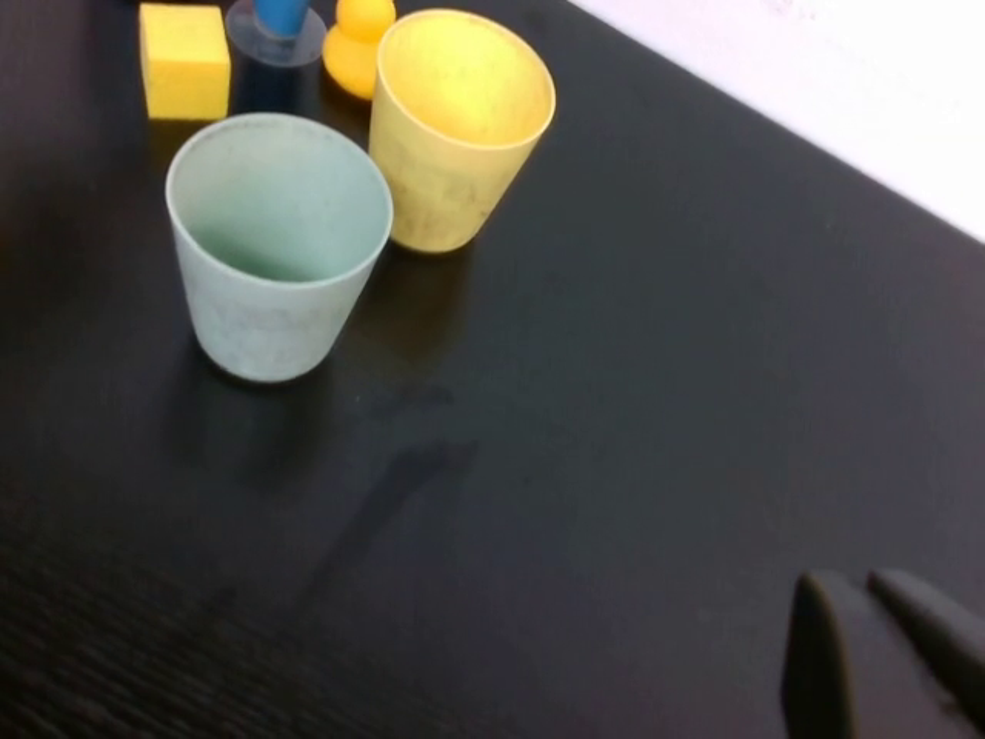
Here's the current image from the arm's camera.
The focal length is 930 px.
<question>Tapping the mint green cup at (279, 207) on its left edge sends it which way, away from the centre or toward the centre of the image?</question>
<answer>toward the centre</answer>
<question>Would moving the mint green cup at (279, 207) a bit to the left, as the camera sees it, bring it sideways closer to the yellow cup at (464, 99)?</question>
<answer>no</answer>
